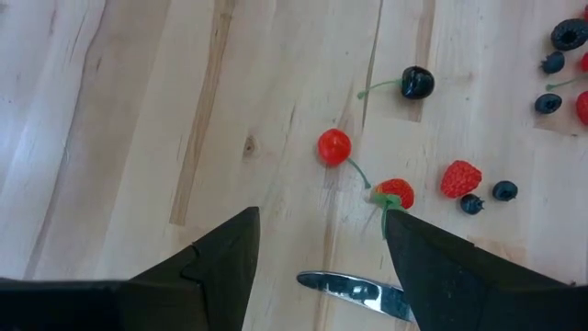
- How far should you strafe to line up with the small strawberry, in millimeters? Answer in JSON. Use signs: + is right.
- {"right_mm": 60}
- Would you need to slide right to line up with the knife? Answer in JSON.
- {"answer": true}
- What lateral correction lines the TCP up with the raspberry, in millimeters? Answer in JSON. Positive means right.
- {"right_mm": 105}
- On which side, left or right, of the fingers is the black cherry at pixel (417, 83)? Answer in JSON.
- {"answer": "right"}
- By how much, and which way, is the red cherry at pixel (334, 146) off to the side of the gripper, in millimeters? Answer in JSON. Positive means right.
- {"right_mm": 16}
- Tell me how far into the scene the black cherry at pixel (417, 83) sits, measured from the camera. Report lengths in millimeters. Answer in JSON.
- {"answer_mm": 218}
